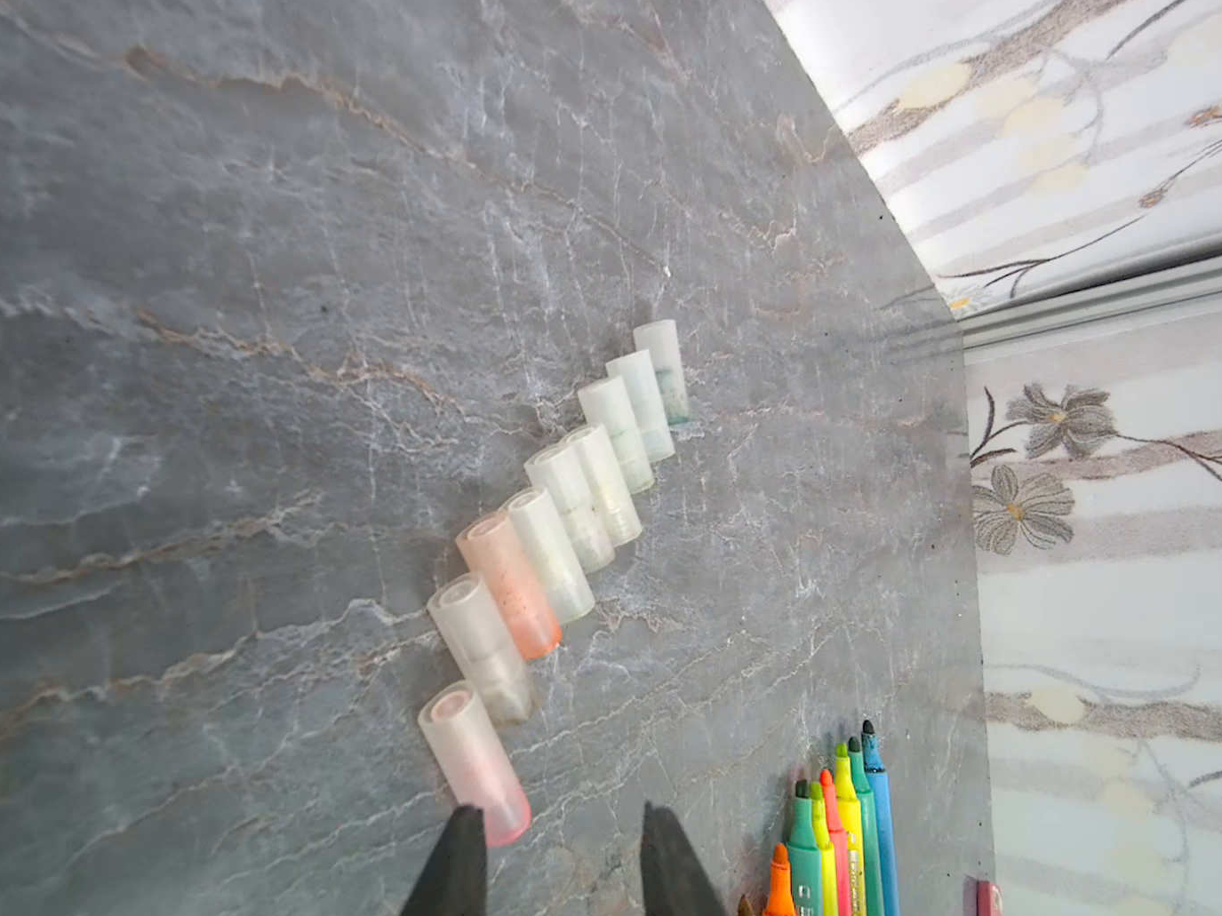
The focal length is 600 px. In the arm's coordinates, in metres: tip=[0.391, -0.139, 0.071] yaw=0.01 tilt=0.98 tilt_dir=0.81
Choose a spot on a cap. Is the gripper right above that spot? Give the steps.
Cap: pixel (457, 728)
Spot straight below the gripper: (368, 767)
Gap right in the image ≈ 0.016 m
Gap up in the image ≈ 0.008 m
Image right, in the arm's axes = (cos(yaw), sin(yaw)) = (cos(0.01), sin(0.01)) = (1.000, 0.010)
Image up, in the arm's axes = (-sin(yaw), cos(yaw)) = (-0.010, 1.000)
Move = gap right × image right + gap up × image up = 0.016 × (1.000, 0.010) + 0.008 × (-0.010, 1.000) = (0.016, 0.008) m
Goal = tip + move = (0.391, -0.139) + (0.016, 0.008) = (0.407, -0.131) m
Distance to move = √(0.016² + 0.008²) = 0.018 m
Lined up (within 0.02 m)? 0.018 < 0.02, so yes
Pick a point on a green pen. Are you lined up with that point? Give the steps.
Green pen: pixel (854, 750)
Spot straight below the gripper: (368, 767)
Gap right in the image ≈ 0.286 m
Gap up in the image ≈ -0.040 m, after correcting for the viewing angle (in raw pixels, the point is above the landing spot)
Image right, in the arm's axes = (cos(yaw), sin(yaw)) = (cos(0.01), sin(0.01)) = (1.000, 0.010)
Image up, in the arm's axes = (-sin(yaw), cos(yaw)) = (-0.010, 1.000)
Move = gap right × image right + gap up × image up = 0.286 × (1.000, 0.010) + (-0.040) × (-0.010, 1.000) = (0.286, -0.037) m
Goal = tip + move = (0.391, -0.139) + (0.286, -0.037) = (0.677, -0.176) m
Distance to move = √(0.286² + (-0.037)²) = 0.288 m
Lined up (within 0.02 m)? 0.288 ≥ 0.02, so no
